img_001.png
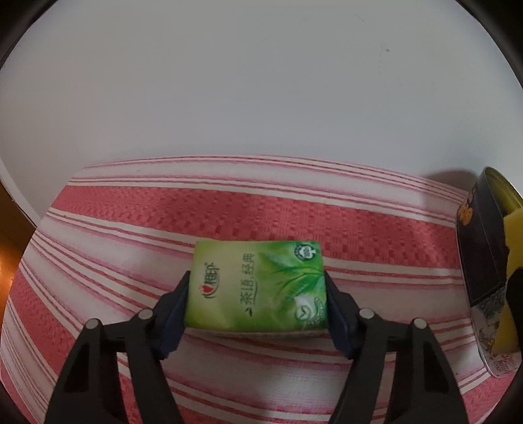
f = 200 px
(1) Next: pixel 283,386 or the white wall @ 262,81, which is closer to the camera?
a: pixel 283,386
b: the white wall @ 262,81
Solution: a: pixel 283,386
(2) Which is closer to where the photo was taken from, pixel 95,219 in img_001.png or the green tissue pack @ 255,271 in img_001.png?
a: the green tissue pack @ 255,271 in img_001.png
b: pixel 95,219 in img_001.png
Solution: a: the green tissue pack @ 255,271 in img_001.png
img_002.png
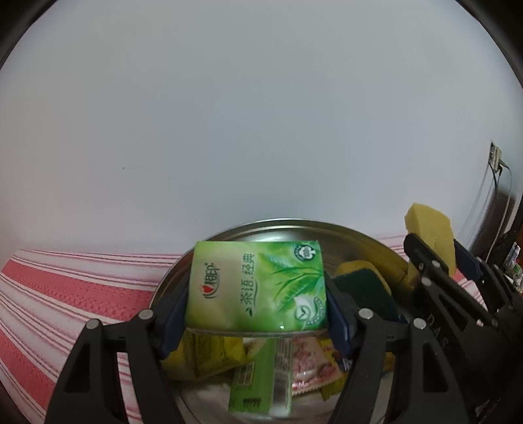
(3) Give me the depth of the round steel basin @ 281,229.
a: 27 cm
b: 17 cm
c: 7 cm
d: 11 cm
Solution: a: 27 cm
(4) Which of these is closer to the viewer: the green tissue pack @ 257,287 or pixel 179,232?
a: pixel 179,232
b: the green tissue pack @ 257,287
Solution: b: the green tissue pack @ 257,287
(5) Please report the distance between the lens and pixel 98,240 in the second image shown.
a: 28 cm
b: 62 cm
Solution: a: 28 cm
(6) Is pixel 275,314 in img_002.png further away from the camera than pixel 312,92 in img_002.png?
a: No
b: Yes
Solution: a: No
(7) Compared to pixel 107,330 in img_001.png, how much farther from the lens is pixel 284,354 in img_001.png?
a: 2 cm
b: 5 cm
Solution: b: 5 cm
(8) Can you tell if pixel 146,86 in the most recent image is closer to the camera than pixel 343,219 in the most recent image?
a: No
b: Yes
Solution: b: Yes
